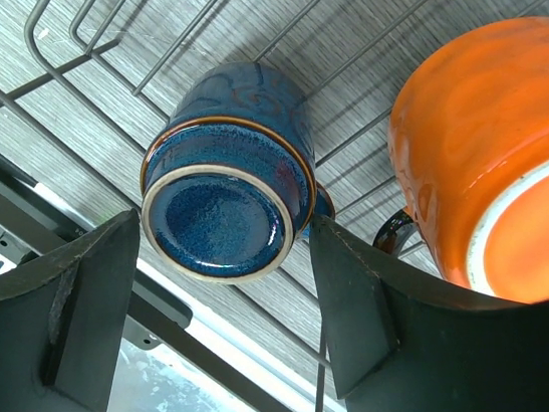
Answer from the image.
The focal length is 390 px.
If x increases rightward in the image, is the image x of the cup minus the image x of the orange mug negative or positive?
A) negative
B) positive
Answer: A
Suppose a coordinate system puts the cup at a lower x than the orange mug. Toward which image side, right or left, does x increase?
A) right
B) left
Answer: A
